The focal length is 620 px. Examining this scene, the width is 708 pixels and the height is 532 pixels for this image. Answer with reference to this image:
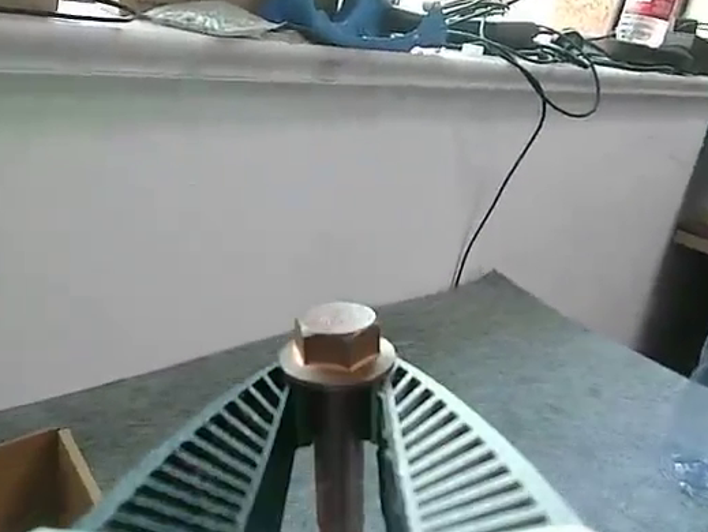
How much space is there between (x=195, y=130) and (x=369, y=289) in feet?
0.738

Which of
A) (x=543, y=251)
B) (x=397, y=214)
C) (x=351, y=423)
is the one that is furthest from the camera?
(x=543, y=251)

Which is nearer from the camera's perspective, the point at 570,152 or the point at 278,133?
the point at 278,133

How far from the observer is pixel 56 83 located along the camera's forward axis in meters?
0.350

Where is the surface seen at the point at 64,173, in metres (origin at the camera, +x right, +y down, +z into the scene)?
(-0.173, -0.055, 0.370)

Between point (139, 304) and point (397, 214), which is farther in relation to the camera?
point (397, 214)

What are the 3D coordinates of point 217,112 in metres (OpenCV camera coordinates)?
(-0.092, -0.104, 0.417)

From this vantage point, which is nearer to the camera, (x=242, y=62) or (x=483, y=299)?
(x=242, y=62)

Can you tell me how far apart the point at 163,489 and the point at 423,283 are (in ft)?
1.762

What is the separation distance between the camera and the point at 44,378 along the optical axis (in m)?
0.399

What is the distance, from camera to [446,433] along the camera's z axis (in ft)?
0.319

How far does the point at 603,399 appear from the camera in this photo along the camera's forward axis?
1.569ft

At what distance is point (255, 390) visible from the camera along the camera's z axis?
0.109 m

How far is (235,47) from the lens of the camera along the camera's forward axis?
0.381 m

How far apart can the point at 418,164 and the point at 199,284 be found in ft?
0.737

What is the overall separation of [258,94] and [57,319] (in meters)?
0.200

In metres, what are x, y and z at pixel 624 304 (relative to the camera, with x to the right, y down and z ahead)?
(0.402, 0.058, 0.933)

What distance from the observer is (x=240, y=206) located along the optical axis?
454mm

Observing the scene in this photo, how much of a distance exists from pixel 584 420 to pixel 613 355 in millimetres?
121

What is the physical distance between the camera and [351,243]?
0.535 meters

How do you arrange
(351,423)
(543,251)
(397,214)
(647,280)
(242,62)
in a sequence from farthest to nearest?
(647,280), (543,251), (397,214), (242,62), (351,423)

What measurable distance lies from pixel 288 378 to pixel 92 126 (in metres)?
0.317

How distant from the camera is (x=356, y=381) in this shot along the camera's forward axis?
0.352 ft
